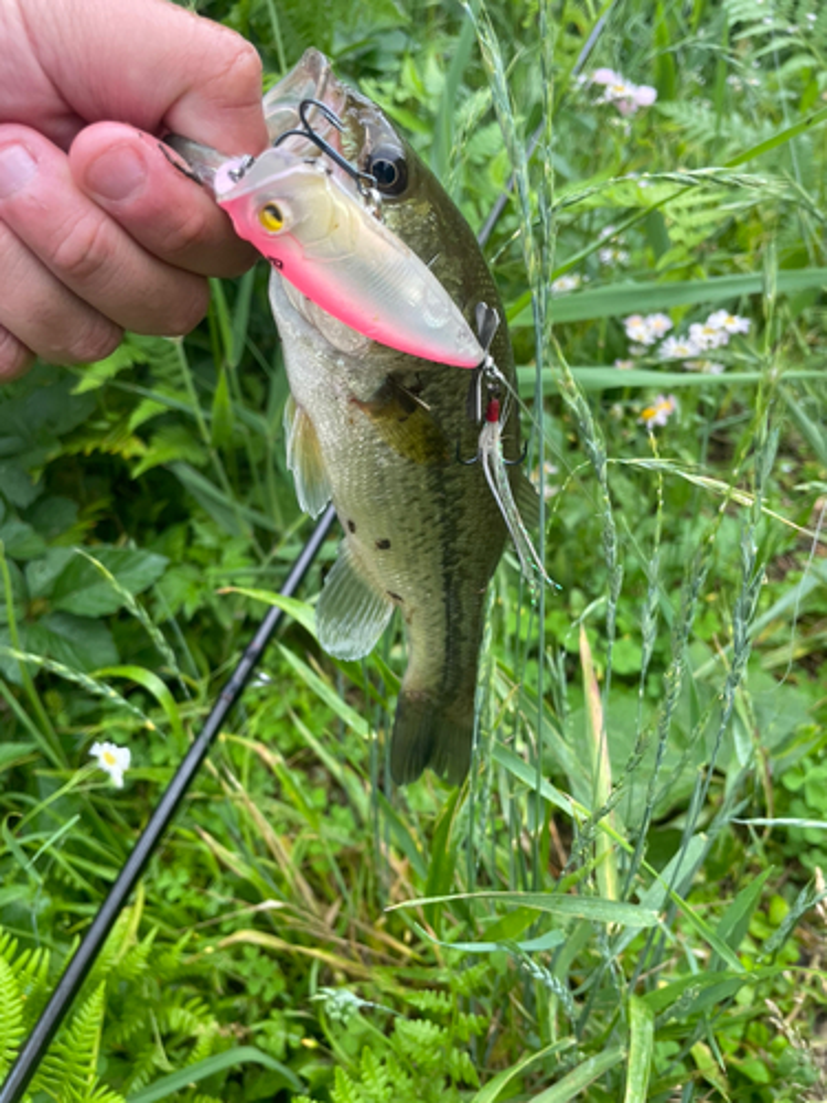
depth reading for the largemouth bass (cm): 29.1
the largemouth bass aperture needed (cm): 5.7
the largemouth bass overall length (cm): 18.0
